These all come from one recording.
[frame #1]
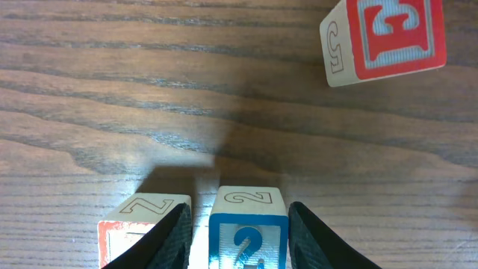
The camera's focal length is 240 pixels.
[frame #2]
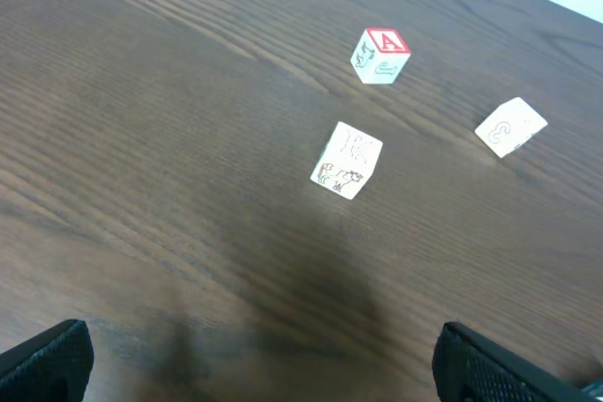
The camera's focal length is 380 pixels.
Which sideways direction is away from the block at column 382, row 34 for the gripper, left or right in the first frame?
Left

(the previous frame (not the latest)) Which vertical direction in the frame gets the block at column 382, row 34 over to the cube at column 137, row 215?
Down

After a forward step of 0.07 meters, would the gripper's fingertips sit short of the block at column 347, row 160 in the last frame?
Yep

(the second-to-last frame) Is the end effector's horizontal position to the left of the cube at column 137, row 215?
Nope

